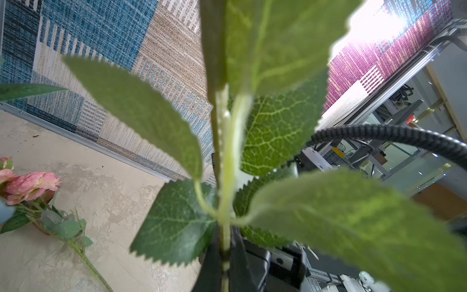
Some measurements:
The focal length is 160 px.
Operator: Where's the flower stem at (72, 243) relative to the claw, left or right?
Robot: left
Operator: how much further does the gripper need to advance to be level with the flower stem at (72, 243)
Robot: 0.134 metres
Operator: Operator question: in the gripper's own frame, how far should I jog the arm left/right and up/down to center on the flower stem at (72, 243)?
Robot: left by 0.296 metres, down by 0.218 metres
